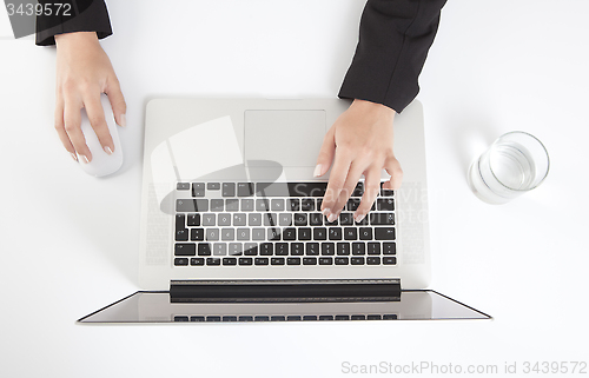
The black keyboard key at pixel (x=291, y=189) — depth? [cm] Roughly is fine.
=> 55 cm
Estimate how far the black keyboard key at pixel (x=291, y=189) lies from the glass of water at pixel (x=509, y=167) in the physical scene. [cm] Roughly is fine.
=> 28 cm
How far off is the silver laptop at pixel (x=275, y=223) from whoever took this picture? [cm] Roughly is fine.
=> 54 cm
